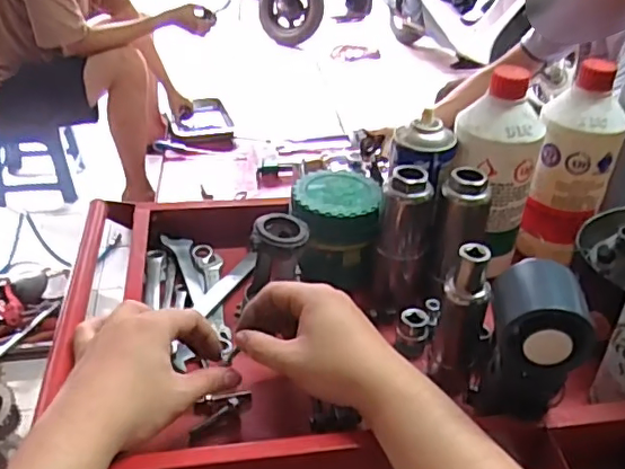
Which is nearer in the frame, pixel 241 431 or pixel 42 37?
pixel 241 431

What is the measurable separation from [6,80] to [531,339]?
199.2 cm

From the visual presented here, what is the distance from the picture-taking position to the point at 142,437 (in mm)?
429

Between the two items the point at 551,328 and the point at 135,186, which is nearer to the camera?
the point at 551,328

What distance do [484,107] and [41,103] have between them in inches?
70.11

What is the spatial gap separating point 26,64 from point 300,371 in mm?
1806

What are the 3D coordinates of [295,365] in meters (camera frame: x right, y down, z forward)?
(-0.013, 0.096, 0.460)

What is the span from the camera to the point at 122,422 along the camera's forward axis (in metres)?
0.409

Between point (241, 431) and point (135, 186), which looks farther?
point (135, 186)

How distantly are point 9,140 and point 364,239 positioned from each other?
188.8 cm

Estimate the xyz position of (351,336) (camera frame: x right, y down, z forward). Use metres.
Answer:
(0.028, 0.075, 0.458)

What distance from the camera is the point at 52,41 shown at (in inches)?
70.58

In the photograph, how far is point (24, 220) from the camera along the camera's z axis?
6.317ft

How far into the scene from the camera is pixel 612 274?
56.2 centimetres

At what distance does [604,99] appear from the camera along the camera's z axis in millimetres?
630

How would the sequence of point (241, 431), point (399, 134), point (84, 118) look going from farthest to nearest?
point (84, 118), point (399, 134), point (241, 431)

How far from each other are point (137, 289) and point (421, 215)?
11.01 inches

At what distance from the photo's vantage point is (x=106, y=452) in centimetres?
39.0

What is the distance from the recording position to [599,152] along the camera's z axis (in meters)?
0.642

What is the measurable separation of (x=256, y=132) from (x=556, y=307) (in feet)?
6.363

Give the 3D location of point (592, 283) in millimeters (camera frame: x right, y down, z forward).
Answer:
(261, 46, 583)

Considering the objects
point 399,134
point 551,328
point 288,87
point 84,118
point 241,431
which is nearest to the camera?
point 551,328

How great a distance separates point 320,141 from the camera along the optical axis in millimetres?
2170
